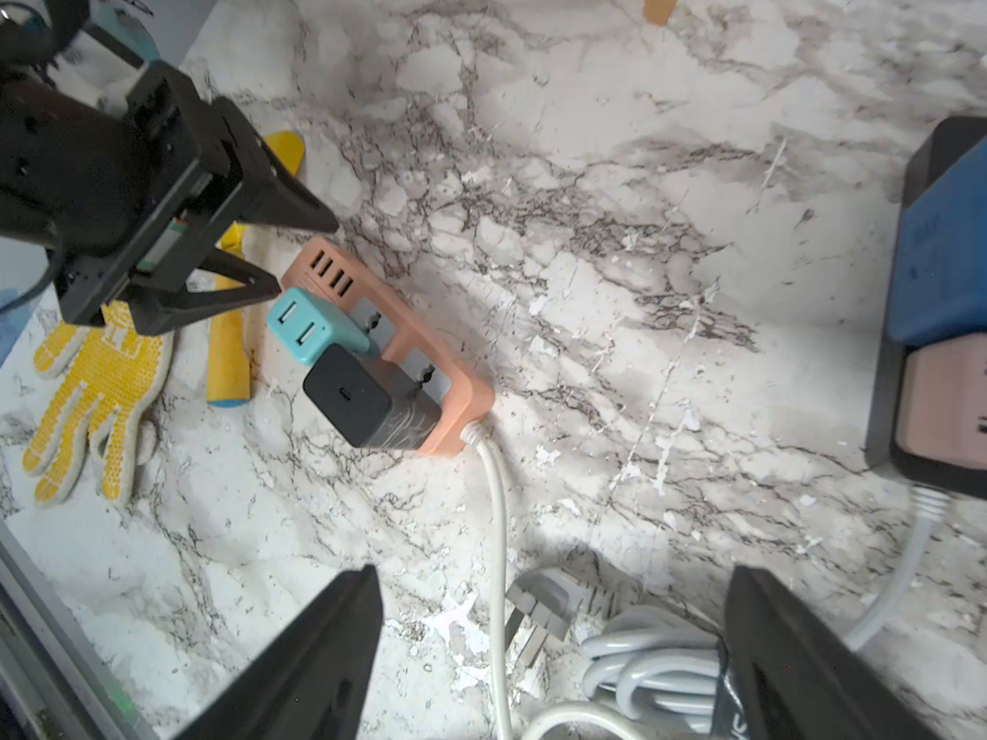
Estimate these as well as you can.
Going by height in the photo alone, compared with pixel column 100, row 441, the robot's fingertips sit lower.
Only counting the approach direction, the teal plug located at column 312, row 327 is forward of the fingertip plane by 0.154 m.
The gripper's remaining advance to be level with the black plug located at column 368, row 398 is 0.122 m.
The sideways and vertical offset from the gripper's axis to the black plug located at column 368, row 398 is 0.080 m to the left and 0.039 m down.
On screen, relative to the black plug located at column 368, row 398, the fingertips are lower.
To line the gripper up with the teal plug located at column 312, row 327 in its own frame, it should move 0.116 m to the left and 0.022 m down.
